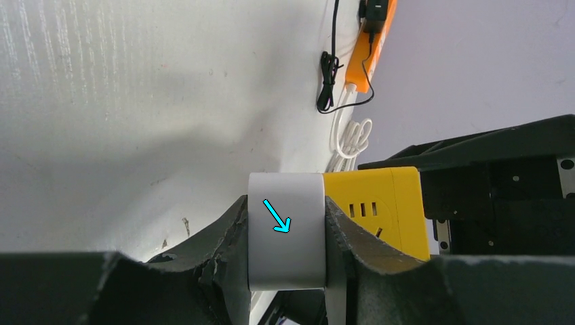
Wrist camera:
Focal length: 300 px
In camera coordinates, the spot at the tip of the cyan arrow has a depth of 0.117 meters.
